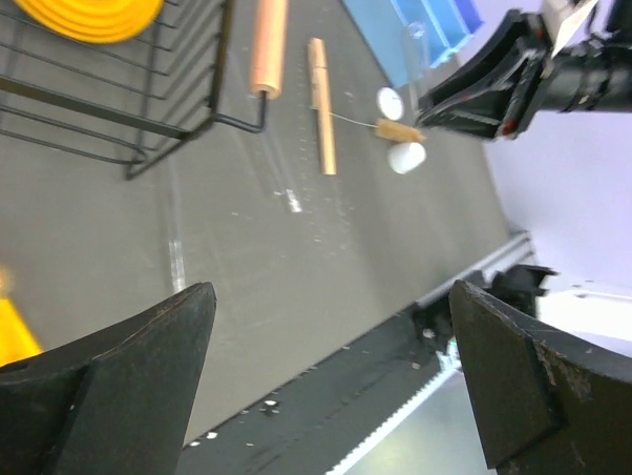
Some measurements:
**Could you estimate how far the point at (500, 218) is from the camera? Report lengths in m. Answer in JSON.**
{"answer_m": 0.785}

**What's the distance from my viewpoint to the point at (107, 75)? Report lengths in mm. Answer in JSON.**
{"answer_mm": 376}

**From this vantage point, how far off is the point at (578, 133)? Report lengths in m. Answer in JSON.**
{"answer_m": 0.712}

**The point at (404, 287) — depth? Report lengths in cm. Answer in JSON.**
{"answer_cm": 58.7}

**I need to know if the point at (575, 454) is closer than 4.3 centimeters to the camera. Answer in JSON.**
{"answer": false}

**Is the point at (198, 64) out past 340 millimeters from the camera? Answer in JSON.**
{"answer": true}

